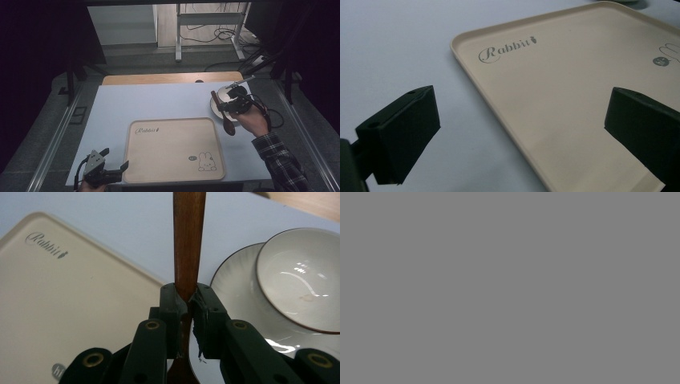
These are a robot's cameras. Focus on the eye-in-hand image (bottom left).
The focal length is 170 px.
(1) farther from camera: the dark wooden spoon at pixel <188, 240> than the white saucer at pixel <241, 291>? True or false?
Solution: false
(2) camera to the white cup at pixel <305, 276> distance pls
Measure in cm.
Solution: 21.4 cm
(3) Along the viewing direction, how far away is point <215, 243> (cm)?
Solution: 28.5 cm
(4) how far is the white cup at pixel <305, 276> from the dark wooden spoon at pixel <188, 240> in real life
Measure in cm.
Solution: 20.7 cm
(5) What depth does the camera see point <296, 326> at (cm)?
Solution: 16.7 cm
(6) Estimate the distance between the camera and point <62, 273>. Measure in cm.
Solution: 29.4 cm
